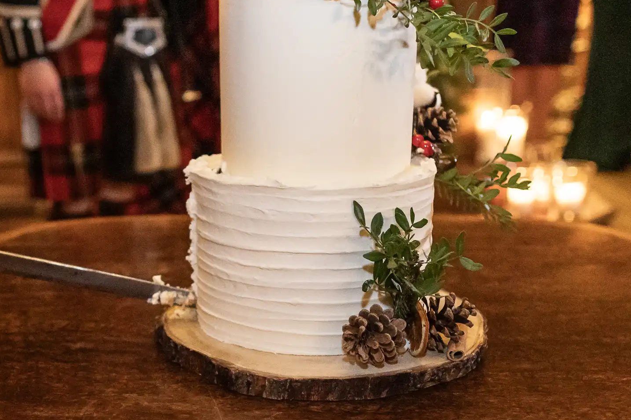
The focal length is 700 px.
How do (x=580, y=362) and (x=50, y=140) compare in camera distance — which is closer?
(x=580, y=362)

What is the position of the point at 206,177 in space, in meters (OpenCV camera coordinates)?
(-0.10, -0.03, 0.66)

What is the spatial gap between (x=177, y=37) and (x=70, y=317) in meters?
0.76

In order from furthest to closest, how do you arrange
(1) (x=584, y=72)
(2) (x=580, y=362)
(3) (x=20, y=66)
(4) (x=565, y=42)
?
(1) (x=584, y=72), (4) (x=565, y=42), (3) (x=20, y=66), (2) (x=580, y=362)

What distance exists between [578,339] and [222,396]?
1.24ft

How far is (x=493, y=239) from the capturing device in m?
1.07

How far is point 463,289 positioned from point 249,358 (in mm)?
345

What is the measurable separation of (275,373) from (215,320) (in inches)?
4.3

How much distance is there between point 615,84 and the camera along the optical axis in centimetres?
198

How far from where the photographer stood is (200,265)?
0.71 metres

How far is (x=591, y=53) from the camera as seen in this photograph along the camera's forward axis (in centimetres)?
198

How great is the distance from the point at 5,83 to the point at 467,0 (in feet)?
5.02

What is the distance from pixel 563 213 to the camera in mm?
2005

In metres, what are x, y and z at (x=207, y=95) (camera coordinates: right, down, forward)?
(-0.23, -0.25, 1.50)

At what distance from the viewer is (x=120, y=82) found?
131cm

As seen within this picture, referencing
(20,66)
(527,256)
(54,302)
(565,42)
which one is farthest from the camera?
(565,42)

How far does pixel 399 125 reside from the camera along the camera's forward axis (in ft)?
2.19

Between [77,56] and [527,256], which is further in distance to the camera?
[77,56]

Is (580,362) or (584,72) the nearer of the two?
(580,362)

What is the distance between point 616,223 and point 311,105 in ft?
6.04

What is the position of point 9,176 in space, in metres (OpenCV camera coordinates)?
(-1.06, -0.12, 2.37)

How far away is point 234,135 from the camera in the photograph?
0.67m

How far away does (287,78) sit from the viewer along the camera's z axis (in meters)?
0.62
